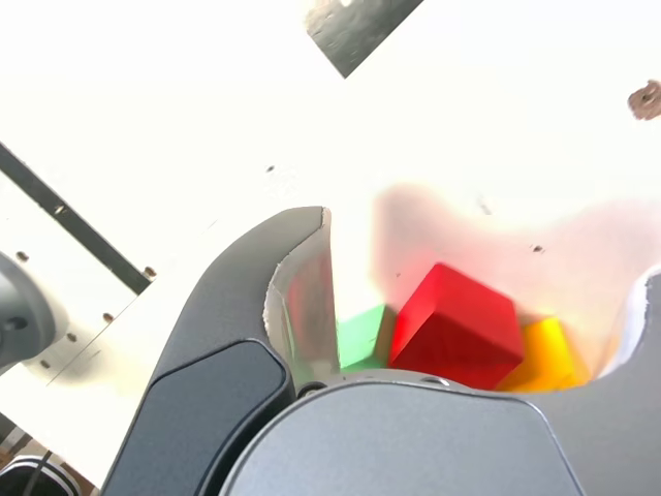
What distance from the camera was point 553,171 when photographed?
15.7 cm

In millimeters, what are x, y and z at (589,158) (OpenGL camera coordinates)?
(99, 34, -151)

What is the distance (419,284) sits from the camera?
0.197 m

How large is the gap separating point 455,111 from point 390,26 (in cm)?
4.0

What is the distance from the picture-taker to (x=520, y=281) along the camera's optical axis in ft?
0.597

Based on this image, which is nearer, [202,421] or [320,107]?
[202,421]

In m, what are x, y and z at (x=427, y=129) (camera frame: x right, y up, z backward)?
(0.040, 0.048, -0.162)

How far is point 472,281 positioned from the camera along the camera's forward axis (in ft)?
0.610

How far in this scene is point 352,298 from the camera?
0.212 m

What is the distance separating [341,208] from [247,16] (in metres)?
0.089

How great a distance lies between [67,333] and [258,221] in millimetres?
202

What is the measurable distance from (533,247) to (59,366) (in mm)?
358

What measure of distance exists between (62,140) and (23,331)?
0.157m

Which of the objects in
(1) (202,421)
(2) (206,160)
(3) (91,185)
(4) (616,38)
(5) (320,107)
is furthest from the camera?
(3) (91,185)

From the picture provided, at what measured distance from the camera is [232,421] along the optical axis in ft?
0.200

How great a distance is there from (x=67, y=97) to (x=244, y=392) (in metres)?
0.207

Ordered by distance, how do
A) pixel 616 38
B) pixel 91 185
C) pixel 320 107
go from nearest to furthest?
1. pixel 616 38
2. pixel 320 107
3. pixel 91 185

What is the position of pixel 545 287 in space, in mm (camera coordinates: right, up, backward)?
(98, -18, -180)

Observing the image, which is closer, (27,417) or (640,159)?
(640,159)

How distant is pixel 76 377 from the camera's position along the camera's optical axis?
1.075ft

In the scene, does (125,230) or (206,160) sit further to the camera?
(125,230)

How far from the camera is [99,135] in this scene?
0.208 m

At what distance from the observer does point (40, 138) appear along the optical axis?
0.721 feet
